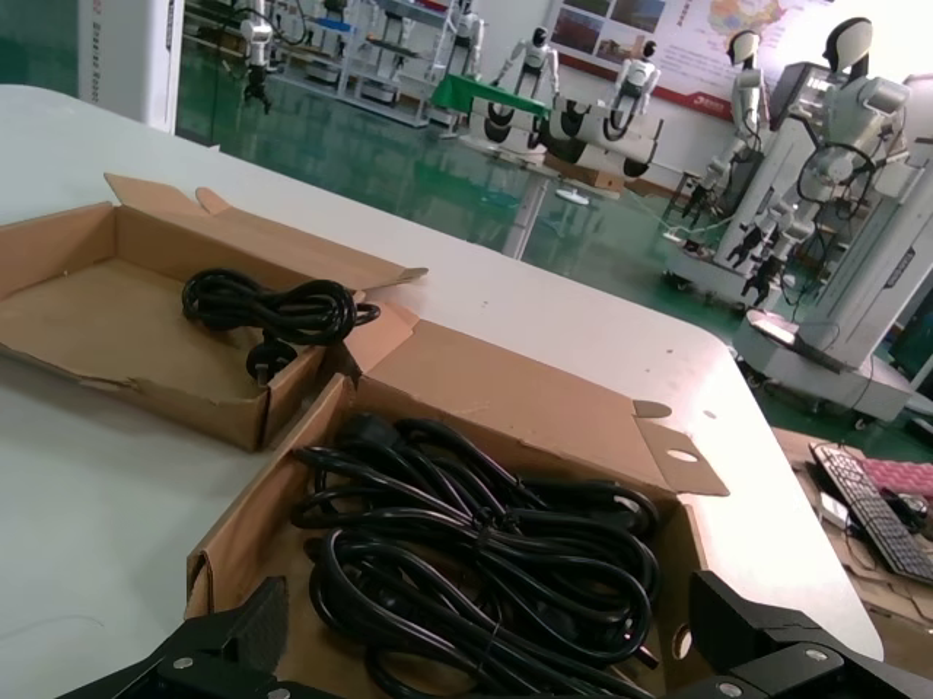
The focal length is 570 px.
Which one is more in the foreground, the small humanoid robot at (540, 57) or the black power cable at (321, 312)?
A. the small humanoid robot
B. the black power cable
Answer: B. the black power cable
